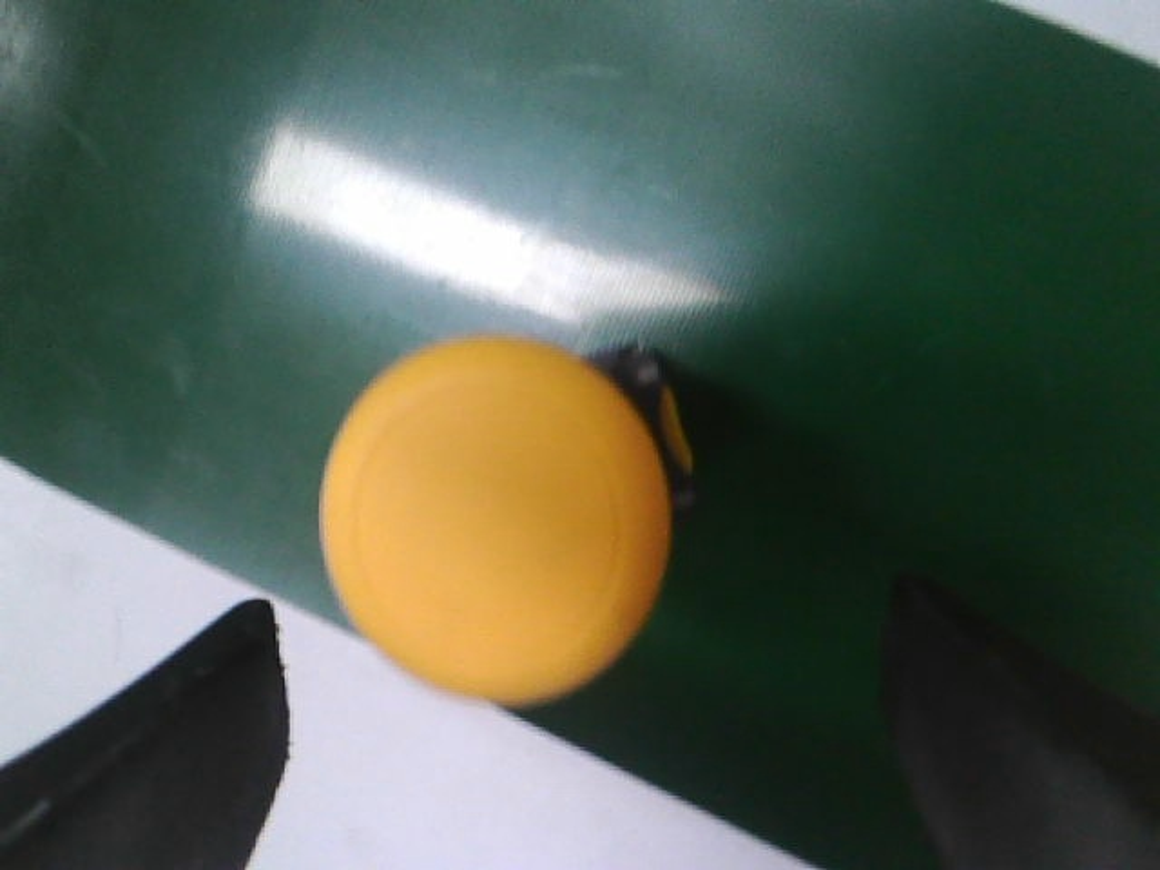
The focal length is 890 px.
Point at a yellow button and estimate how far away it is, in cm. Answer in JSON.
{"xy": [497, 521], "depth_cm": 10.0}
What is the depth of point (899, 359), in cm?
16.0
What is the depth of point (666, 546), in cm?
10.2
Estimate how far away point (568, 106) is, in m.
0.164
